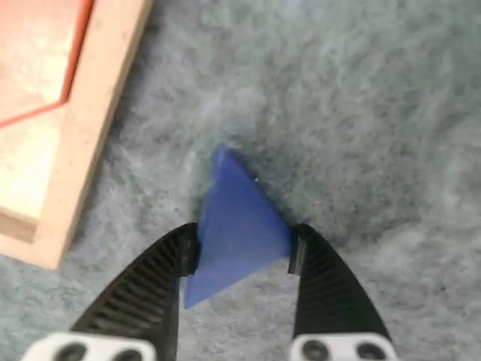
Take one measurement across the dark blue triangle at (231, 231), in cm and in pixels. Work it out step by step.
True size ≈ 3.1 cm
Opposite edges: (197, 225), (290, 242)
Size in the image = √((290 - 197)² + (242 - 225)²) = 95 px
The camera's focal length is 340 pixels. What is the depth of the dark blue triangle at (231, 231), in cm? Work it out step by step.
Depth = focal length · true size / size in the image = 340 · 3.1 / 95 = 11.1 cm
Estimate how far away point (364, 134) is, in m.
0.10
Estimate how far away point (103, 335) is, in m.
0.08
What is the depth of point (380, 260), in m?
0.12
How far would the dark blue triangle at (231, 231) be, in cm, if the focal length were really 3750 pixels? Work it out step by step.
Depth = focal length · true size / size in the image = 3750 · 3.1 / 95 = 122.4 cm
